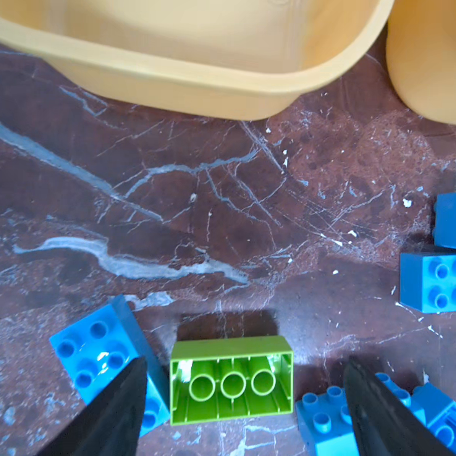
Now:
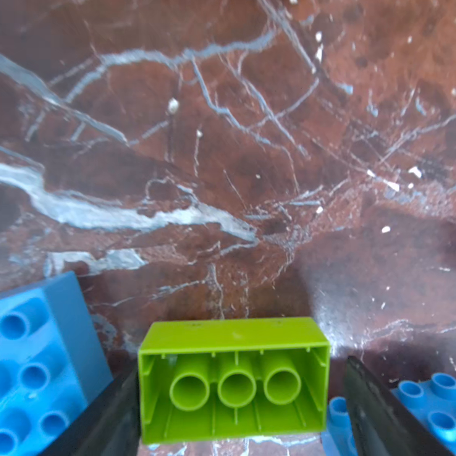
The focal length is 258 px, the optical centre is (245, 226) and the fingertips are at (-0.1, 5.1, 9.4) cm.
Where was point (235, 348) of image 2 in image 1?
[231, 356]
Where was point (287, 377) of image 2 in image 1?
[266, 376]
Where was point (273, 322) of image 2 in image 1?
[257, 338]
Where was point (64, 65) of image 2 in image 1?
[124, 175]
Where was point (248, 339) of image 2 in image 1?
[239, 350]
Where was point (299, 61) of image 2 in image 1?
[273, 167]
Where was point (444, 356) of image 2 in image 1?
[383, 361]
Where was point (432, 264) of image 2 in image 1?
[368, 295]
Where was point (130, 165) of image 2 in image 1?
[165, 236]
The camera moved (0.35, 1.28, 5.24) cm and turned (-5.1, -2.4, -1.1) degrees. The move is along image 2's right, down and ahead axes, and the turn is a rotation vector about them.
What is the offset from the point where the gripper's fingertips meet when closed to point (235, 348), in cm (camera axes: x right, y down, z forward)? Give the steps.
Same point in image 1: (231, 356)
Lens distortion: small, but non-square pixels can throw off triangulation
Depth ≈ 8.3 cm
Right of the camera ≈ -0.3 cm
Down from the camera ≈ 3.7 cm
From the fingertips = (right, down, depth) - fingertips = (-0.3, 3.7, 8.3) - (-0.1, 5.1, 9.4) = (-0.2, -1.4, -1.1) cm
Would the fingertips close on that exact spot? maybe
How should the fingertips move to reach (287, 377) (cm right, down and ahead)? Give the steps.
Same point in image 1: (266, 376)
Lens distortion: small, but non-square pixels can throw off triangulation
Depth ≈ 9.1 cm
Right of the camera ≈ 1.5 cm
Down from the camera ≈ 5.0 cm
From the fingertips = (right, down, depth) - fingertips = (1.5, 5.0, 9.1) - (-0.1, 5.1, 9.4) = (1.6, -0.1, -0.3) cm
Would the fingertips close on that exact spot? yes
